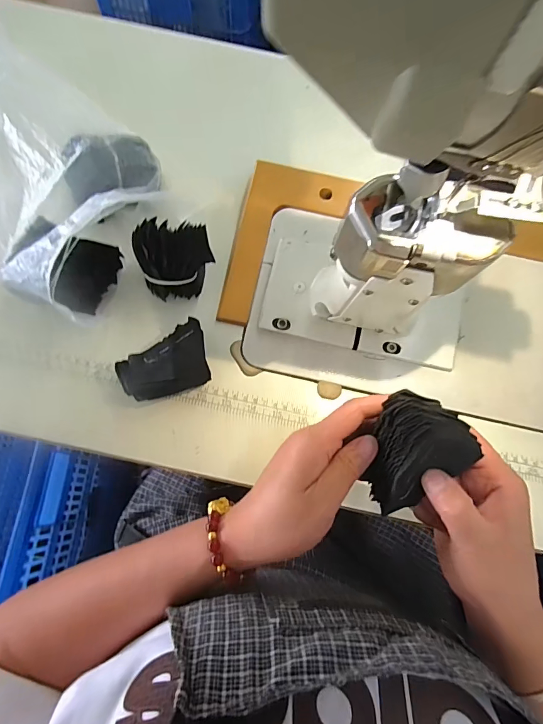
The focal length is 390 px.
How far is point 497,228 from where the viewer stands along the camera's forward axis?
0.238 metres

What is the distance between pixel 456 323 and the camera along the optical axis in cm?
40.8

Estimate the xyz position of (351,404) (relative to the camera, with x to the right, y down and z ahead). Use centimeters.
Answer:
(5.4, 2.9, 27.0)

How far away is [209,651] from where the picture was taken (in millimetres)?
203

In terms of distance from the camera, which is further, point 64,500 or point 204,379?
point 64,500

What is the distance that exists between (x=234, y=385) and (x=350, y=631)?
0.748 ft

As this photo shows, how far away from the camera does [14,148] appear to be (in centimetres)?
39.3

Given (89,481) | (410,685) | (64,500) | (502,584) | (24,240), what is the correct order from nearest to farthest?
(410,685), (502,584), (24,240), (64,500), (89,481)

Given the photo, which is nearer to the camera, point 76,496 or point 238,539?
point 238,539

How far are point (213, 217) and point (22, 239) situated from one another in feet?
0.624

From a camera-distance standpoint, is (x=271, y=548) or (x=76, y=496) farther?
(x=76, y=496)

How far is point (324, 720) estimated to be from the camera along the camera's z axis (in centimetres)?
18.9

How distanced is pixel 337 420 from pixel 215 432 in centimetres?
15.2

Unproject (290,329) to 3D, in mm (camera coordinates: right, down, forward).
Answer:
(19, -33, 399)

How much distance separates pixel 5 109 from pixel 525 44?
47.6cm

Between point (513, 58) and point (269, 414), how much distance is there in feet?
1.037

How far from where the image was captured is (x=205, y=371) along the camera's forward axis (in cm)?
37.7

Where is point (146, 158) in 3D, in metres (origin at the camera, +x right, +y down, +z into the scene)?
(-0.135, -0.219, 0.425)

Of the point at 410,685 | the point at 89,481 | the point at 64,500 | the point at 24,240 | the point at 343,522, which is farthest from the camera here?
the point at 89,481

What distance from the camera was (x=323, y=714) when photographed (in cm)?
19.1

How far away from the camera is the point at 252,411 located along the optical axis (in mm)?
383

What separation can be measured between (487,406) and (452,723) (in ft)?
0.904

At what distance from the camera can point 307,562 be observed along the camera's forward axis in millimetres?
409
